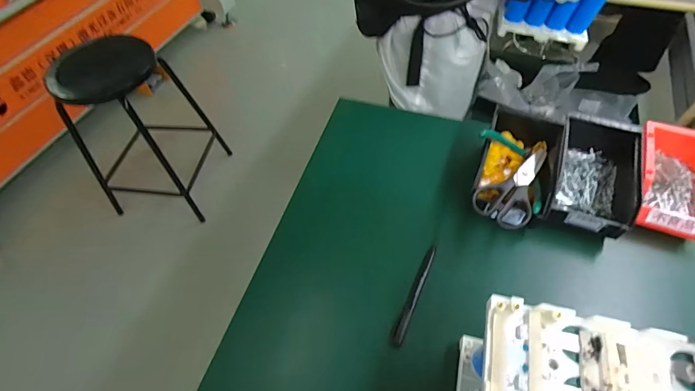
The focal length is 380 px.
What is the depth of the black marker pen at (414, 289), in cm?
50.9
